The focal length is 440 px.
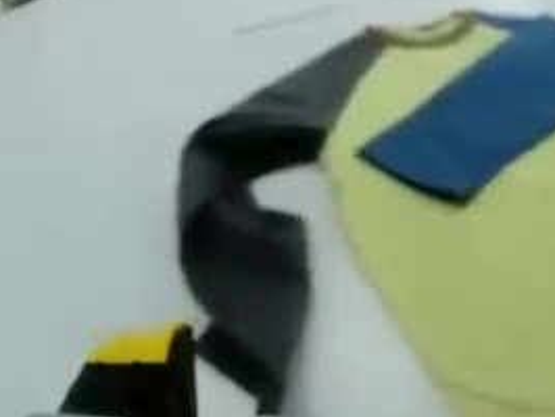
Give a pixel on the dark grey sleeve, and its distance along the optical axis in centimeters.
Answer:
(249, 228), 25.9 centimeters

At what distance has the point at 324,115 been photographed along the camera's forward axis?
1.154 ft

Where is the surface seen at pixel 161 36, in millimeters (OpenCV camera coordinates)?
(-168, -214, 551)

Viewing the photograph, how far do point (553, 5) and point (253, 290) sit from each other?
0.526 metres

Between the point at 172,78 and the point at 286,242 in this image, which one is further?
the point at 172,78

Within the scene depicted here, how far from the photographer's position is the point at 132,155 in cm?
37.6

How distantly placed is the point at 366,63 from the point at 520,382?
0.319m

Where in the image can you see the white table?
(15, 176)

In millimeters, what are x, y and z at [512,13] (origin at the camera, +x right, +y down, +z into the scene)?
(275, -239, 446)

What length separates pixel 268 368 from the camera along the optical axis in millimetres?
207

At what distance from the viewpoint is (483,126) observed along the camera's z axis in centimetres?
30.3

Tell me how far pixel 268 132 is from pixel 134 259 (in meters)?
0.133

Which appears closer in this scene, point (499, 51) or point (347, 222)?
point (347, 222)

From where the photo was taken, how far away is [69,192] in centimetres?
35.8

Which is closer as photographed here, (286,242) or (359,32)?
(286,242)

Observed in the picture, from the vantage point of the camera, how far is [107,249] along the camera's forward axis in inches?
12.01

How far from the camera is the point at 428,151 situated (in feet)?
0.968

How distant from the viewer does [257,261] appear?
9.84 inches

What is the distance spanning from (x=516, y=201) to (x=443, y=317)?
0.099 metres
